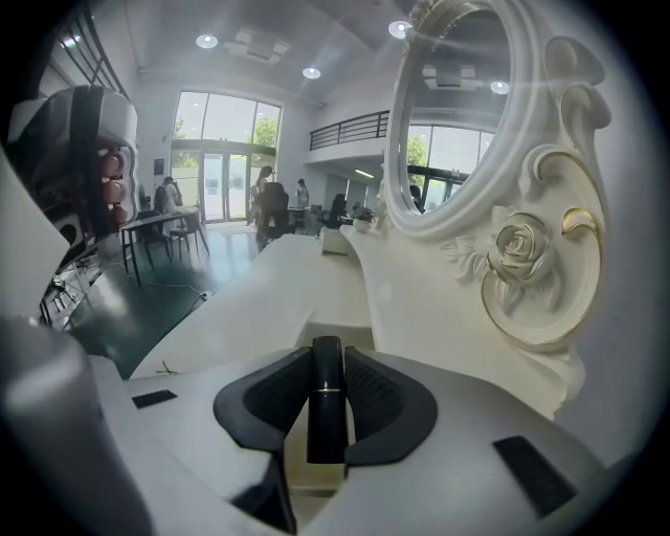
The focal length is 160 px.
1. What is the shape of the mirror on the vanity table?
The mirror is oval.
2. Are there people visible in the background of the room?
Yes, several people are visible in the background.
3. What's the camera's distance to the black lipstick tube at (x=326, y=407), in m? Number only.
0.08
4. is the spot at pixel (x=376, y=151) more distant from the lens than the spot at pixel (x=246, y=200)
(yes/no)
No.
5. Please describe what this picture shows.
A gripper with black fingers is positioned around a black cylindrical object with a gold band at a white vanity table with an ornate mirror, while people, tables and chairs are visible in a bright, high-ceilinged room behind it.
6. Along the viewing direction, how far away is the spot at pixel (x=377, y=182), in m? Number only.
4.87
